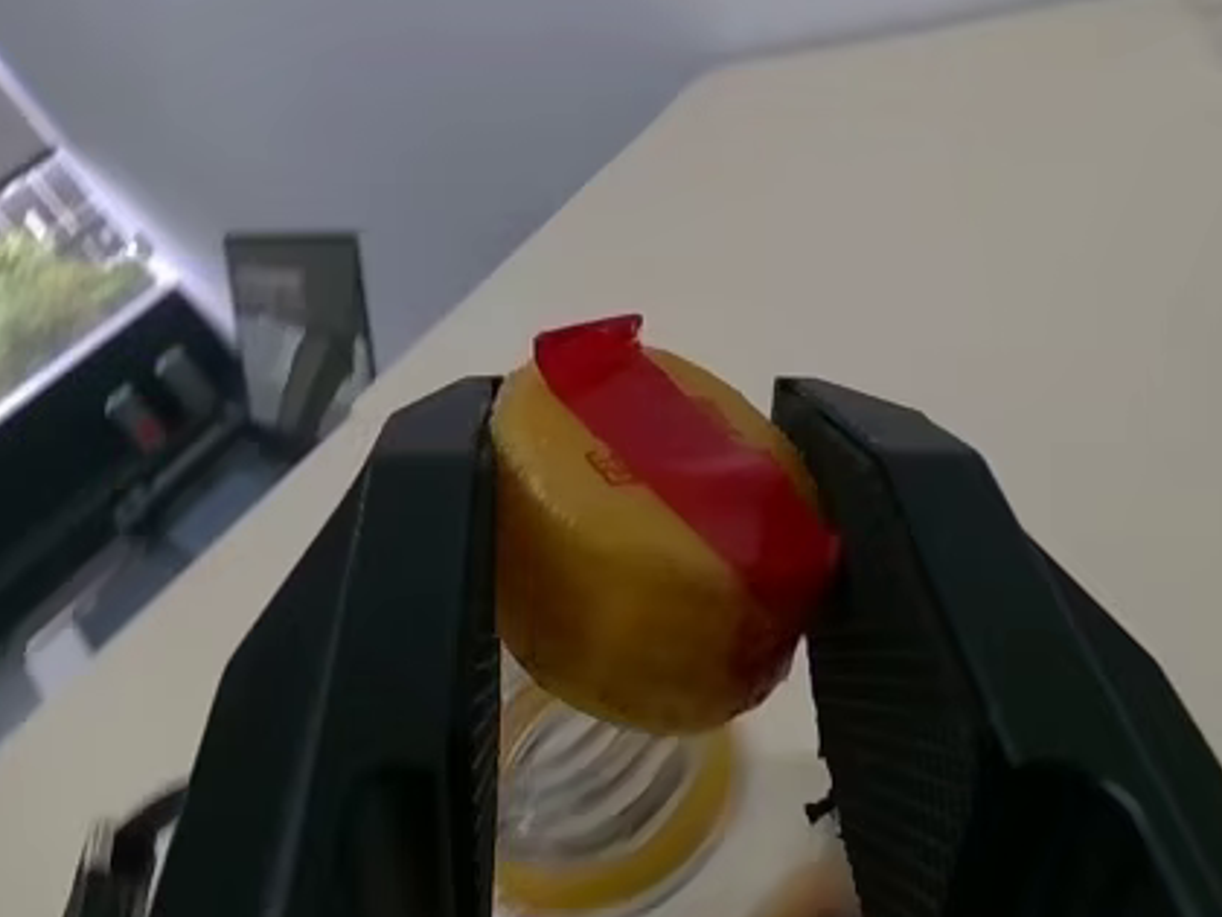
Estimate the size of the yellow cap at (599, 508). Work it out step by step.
Actual size ~ 2.7 cm
Edges: (493, 427), (791, 656)
Size in the image = sqrt((791 - 493)**2 + (656 - 427)**2) = 376 px
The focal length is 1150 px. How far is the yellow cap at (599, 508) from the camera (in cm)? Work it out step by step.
Depth = focal length * actual size / size in the image = 1150 * 2.7 / 376 = 8.3 cm
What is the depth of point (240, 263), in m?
1.042
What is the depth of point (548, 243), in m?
0.775
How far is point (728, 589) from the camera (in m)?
0.075
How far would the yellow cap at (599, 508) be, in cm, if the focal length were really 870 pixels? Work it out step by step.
Depth = focal length * actual size / size in the image = 870 * 2.7 / 376 = 6.2 cm
